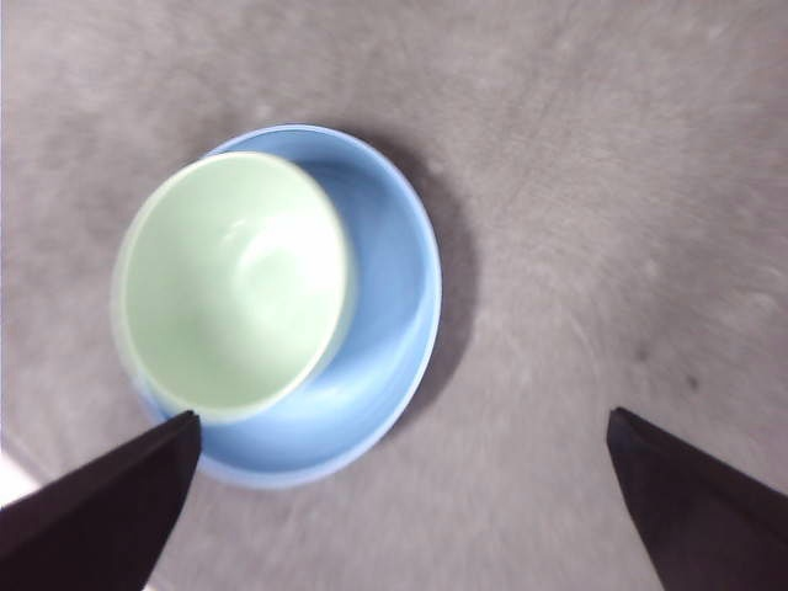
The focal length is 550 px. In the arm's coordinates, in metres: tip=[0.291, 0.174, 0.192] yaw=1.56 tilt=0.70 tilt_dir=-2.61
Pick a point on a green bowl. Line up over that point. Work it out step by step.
Green bowl: at (234, 292)
Spot straight below the gripper: (536, 421)
Offset right in the picture ≈ -0.172 m
Offset up in the picture ≈ 0.073 m
Picture right, in the arm's axes = (cos(yaw), sin(yaw)) = (cos(1.56), sin(1.56)) = (0.011, 1.000)
Picture up, in the arm's axes = (-sin(yaw), cos(yaw)) = (-1.000, 0.011)
Move = offset right · picture right + offset up · picture up = -0.172 · (0.011, 1.000) + 0.073 · (-1.000, 0.011) = (-0.075, -0.171) m
New position = tip + move = (0.291, 0.174) + (-0.075, -0.171) = (0.216, 0.003) m
Distance to move = √((-0.075)² + (-0.171)²) = 0.187 m
Lined up before the move (within 0.02 m)? 0.187 ≥ 0.02, so no
